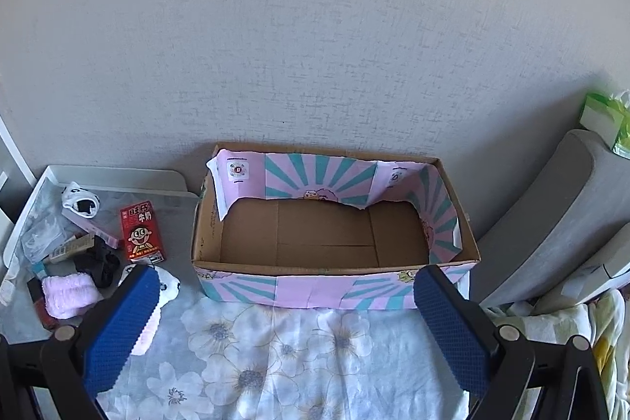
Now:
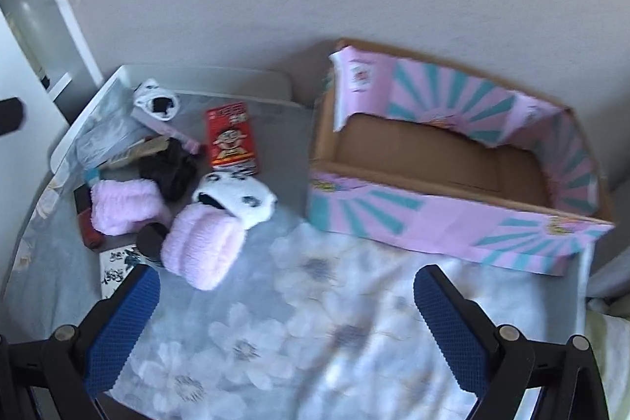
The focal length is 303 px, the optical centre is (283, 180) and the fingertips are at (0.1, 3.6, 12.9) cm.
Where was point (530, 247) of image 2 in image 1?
[395, 292]
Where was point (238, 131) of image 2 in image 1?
[145, 228]
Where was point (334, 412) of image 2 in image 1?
out of view
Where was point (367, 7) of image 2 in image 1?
[235, 113]
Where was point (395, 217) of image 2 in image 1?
[264, 290]
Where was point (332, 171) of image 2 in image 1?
[205, 268]
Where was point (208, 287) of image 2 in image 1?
[141, 353]
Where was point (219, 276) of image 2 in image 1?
[147, 344]
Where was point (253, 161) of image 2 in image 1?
[159, 252]
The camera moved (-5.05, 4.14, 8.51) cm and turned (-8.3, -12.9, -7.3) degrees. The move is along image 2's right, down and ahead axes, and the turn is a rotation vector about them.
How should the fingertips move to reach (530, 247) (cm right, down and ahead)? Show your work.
Same point in image 1: (395, 292)
Lens distortion: too large to triangulate
Depth ~ 19.9 cm
Right of the camera ~ 22.2 cm
Down from the camera ~ 6.0 cm
Offset = (right, down, depth) - fingertips = (22.2, 6.0, 19.9) - (0.1, 3.6, 12.9) = (22.1, 2.4, 7.0) cm
Between the fingers? no
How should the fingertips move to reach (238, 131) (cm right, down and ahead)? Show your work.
Same point in image 1: (145, 228)
Lens distortion: too large to triangulate
Depth ~ 30.8 cm
Right of the camera = (x - centre x) * depth / focal length = (238 - 283) * 30.8 / 303 = -4.6 cm
Down from the camera = (y - centre y) * depth / focal length = (131 - 180) * 30.8 / 303 = -5.0 cm
Offset = (right, down, depth) - fingertips = (-4.6, -5.0, 30.8) - (0.1, 3.6, 12.9) = (-4.7, -8.6, 17.9) cm
Between the fingers? no
